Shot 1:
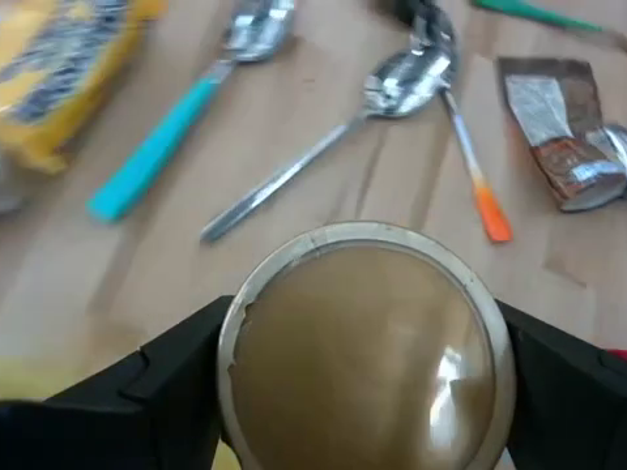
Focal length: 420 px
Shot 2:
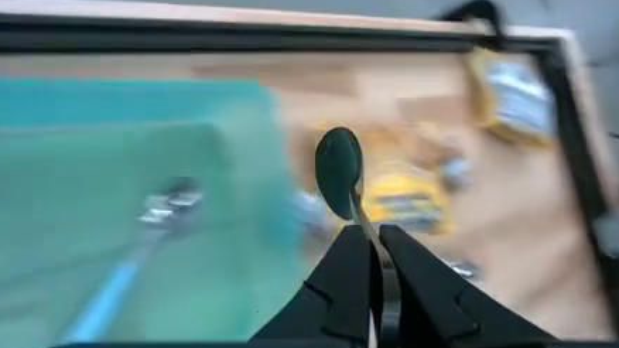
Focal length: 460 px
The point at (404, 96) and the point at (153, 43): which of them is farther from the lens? the point at (404, 96)
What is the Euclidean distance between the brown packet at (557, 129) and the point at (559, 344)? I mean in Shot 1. 27.4 cm
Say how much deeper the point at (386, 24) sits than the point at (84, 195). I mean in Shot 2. 18.5 cm
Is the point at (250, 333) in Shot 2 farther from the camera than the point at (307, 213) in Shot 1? yes
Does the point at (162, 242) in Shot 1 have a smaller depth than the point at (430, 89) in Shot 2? yes
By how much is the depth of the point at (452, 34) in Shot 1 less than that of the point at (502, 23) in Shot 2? 30.2 cm
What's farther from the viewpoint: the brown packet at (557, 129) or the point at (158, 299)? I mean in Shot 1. the brown packet at (557, 129)
